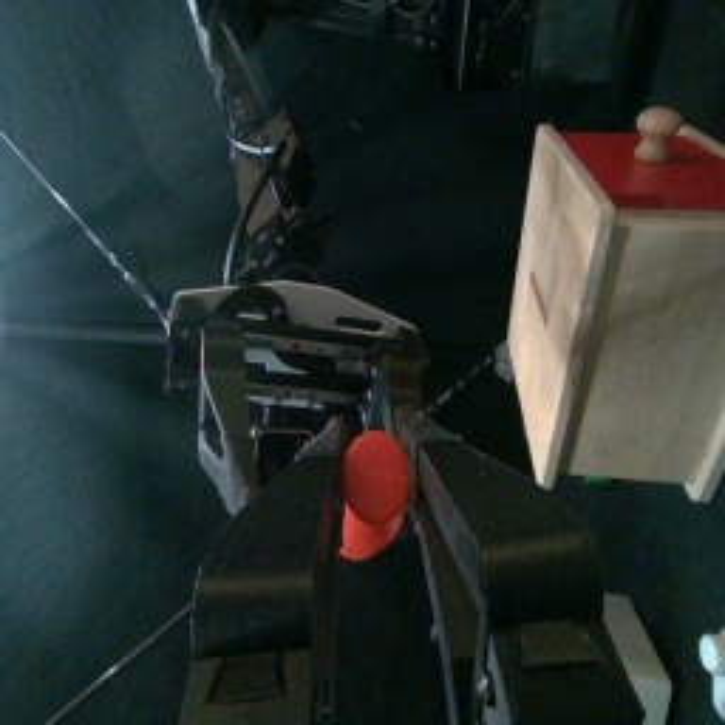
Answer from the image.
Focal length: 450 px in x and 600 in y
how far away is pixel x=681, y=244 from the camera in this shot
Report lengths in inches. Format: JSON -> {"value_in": 9.9}
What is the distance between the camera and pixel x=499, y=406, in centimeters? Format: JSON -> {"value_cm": 74.9}
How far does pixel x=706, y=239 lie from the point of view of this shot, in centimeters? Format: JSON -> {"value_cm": 24.8}
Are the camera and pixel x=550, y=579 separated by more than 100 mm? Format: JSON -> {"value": false}
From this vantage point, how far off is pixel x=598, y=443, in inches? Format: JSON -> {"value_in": 12.3}
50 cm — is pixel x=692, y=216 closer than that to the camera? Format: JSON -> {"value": true}
